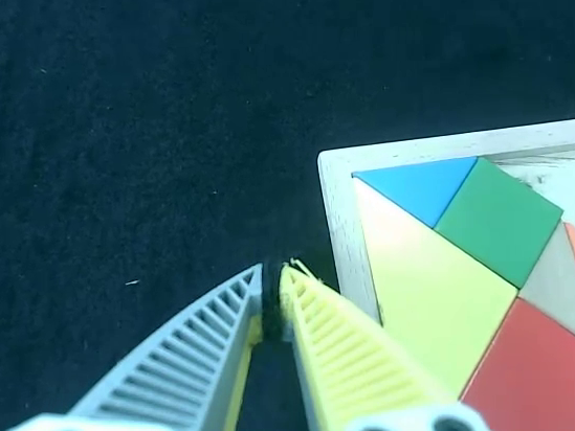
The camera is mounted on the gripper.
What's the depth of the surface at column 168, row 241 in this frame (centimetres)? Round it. 17cm
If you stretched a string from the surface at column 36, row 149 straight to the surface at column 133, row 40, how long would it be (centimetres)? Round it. 6cm
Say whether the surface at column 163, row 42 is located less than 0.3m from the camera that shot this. Yes
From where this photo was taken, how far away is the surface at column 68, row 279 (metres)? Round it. 0.17m
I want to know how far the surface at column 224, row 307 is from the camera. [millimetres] 119mm
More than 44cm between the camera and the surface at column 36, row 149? No
